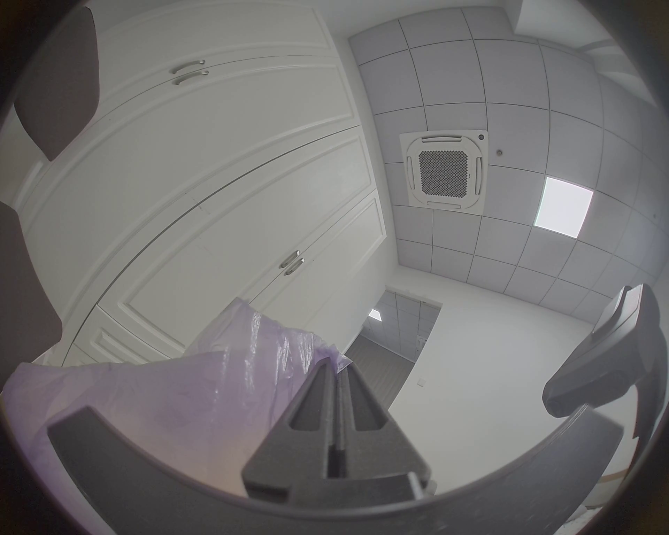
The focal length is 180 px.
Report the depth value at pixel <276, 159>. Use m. approx. 0.579 m
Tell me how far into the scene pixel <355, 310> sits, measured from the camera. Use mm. approx. 2403 mm
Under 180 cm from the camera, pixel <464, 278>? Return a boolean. false
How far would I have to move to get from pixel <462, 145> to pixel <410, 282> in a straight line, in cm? approx. 203.6 cm
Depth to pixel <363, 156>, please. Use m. approx. 0.916 m
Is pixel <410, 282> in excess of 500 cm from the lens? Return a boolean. false
